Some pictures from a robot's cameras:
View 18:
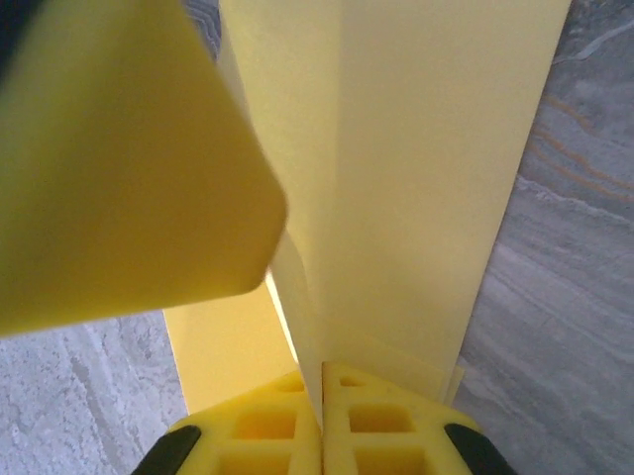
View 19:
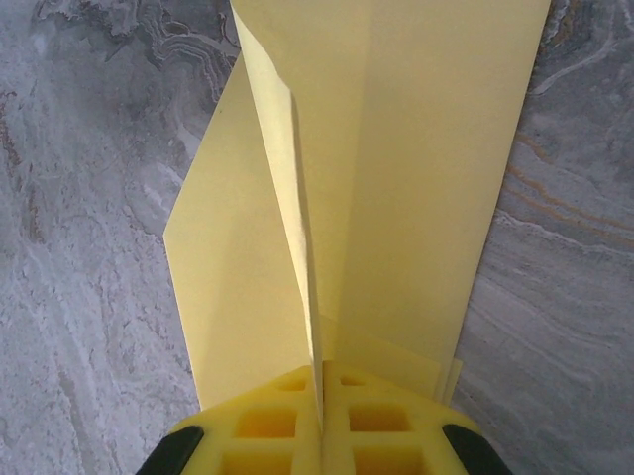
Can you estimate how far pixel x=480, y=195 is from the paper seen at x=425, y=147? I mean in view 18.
2 cm
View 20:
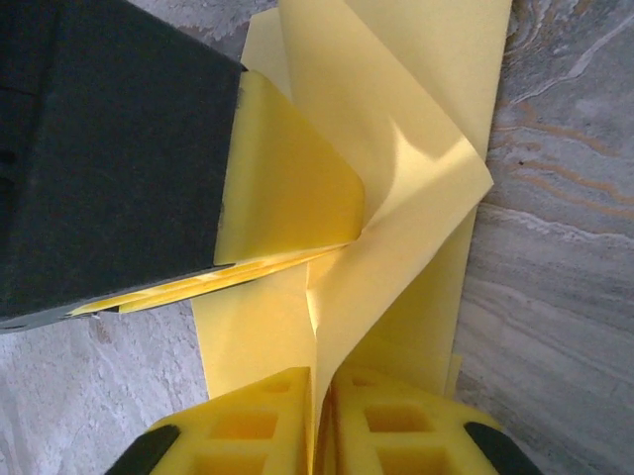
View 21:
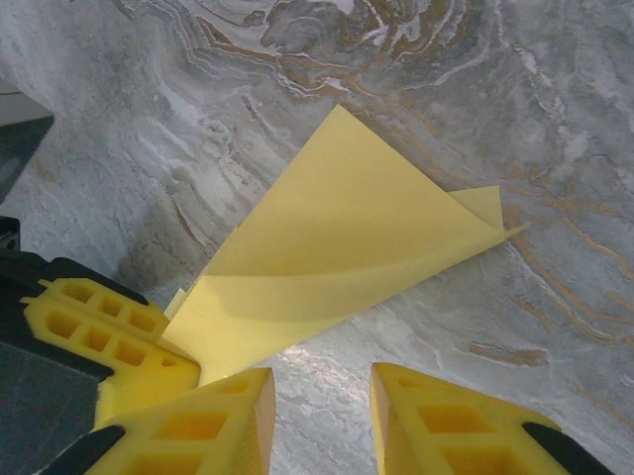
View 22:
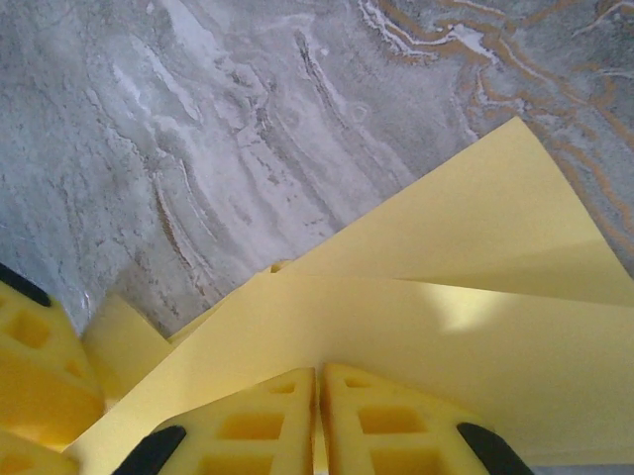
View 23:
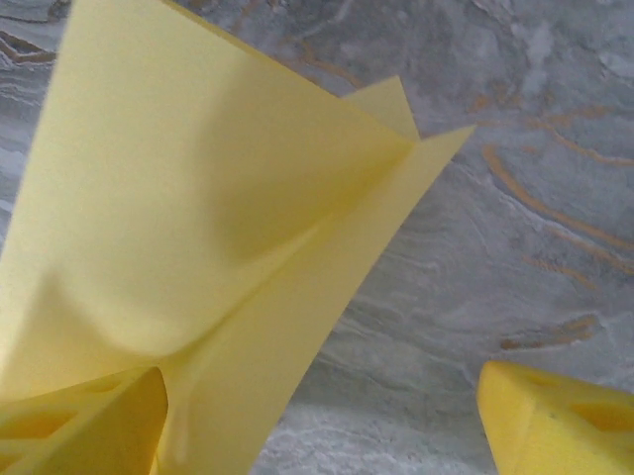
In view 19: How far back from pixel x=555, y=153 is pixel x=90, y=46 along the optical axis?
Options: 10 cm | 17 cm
10 cm
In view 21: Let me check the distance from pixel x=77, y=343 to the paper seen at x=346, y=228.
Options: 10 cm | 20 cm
10 cm
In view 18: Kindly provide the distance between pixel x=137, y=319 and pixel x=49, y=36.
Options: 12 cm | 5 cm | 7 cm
12 cm
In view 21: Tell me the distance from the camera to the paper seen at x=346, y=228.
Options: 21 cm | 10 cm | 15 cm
15 cm
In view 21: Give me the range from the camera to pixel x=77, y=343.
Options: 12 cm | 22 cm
12 cm
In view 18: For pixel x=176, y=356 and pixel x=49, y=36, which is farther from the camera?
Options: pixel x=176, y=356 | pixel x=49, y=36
pixel x=176, y=356
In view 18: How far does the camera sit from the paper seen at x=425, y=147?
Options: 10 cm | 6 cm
10 cm
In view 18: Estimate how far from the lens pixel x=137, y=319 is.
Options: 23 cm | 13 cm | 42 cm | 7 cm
13 cm
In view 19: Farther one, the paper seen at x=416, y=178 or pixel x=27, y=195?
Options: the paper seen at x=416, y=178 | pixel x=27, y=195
pixel x=27, y=195
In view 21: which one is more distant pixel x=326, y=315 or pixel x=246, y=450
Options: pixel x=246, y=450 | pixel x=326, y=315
pixel x=326, y=315
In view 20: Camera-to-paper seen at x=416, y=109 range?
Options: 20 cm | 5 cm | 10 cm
10 cm
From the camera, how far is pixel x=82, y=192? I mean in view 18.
3 cm
